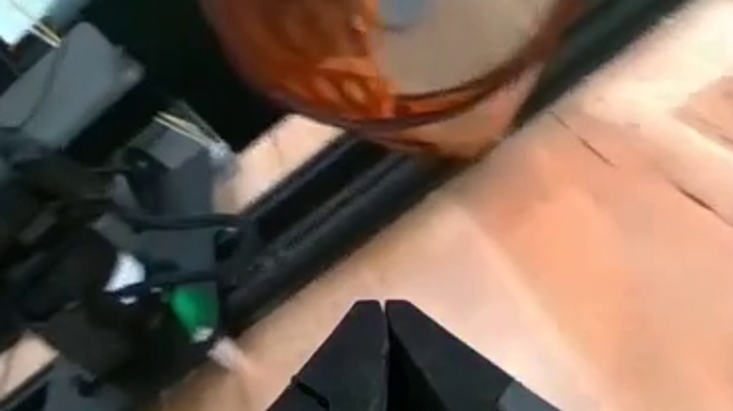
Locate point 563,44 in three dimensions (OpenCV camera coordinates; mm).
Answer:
(90, -74, 304)

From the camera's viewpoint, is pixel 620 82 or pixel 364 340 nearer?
pixel 364 340

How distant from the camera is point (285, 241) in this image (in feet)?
1.091

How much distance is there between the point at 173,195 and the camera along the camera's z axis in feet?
1.445

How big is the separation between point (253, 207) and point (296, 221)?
4.3 centimetres

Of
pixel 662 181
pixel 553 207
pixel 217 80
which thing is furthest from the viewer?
pixel 217 80

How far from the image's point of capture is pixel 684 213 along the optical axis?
0.730ft

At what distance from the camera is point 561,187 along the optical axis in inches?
10.42

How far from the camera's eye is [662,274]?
211mm

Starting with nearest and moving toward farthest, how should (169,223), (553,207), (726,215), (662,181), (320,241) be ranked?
(726,215), (662,181), (553,207), (320,241), (169,223)

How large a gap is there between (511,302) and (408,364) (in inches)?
6.51

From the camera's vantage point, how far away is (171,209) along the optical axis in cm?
42.4

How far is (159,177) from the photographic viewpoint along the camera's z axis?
1.562 feet

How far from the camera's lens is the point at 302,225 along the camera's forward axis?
13.17 inches

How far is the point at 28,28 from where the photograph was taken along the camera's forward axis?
2.256 meters

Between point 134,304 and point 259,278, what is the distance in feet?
0.212

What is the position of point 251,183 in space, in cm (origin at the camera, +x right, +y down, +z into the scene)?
(-7.8, -1.5, 43.2)

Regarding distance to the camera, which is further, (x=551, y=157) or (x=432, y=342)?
(x=551, y=157)

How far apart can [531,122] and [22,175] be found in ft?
0.743

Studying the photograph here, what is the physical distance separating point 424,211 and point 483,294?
2.68 inches

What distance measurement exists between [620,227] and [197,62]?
0.527 meters

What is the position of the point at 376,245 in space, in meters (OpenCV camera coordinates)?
(0.004, 0.019, 0.312)

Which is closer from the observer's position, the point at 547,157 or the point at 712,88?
the point at 712,88
